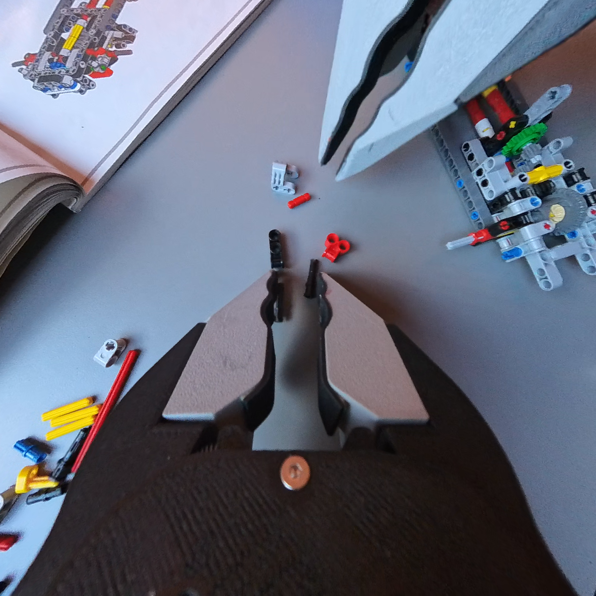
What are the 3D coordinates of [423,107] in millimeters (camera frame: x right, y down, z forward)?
(53, -80, 105)

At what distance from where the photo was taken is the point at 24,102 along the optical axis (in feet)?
0.516

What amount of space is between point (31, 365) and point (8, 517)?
0.073 meters

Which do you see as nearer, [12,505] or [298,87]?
[12,505]

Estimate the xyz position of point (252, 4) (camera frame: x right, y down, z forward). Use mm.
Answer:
(-33, -214, 182)

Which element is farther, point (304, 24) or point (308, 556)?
point (304, 24)

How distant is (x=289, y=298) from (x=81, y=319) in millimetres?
119

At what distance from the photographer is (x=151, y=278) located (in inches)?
5.89

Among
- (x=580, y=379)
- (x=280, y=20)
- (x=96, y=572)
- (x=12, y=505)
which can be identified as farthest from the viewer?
(x=280, y=20)

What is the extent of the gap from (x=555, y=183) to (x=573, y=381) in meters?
0.127

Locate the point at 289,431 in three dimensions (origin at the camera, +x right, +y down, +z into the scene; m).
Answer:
(-0.005, 0.075, 0.141)

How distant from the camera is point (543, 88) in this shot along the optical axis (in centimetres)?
19.5

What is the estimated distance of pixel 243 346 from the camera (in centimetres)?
8.4

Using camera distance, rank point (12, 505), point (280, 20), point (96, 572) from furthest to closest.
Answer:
1. point (280, 20)
2. point (12, 505)
3. point (96, 572)

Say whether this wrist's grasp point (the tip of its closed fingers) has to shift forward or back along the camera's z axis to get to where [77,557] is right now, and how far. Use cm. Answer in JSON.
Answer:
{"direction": "back", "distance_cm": 11.2}

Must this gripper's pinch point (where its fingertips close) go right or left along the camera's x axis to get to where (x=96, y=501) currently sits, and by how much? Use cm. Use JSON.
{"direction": "left", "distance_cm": 3.9}

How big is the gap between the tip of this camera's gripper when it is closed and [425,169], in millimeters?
119

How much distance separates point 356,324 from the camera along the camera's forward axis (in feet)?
0.308

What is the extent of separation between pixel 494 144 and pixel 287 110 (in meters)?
0.140

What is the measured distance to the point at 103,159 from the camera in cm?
15.5

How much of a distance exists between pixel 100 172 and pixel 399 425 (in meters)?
0.204

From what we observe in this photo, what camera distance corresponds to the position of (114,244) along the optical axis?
0.496ft

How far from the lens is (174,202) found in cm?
15.9

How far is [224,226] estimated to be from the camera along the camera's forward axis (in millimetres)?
159

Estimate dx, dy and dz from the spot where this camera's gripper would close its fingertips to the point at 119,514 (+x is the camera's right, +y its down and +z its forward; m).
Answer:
(-0.031, 0.053, -0.108)

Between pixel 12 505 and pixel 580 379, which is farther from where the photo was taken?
pixel 580 379

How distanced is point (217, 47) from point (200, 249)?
0.476 feet
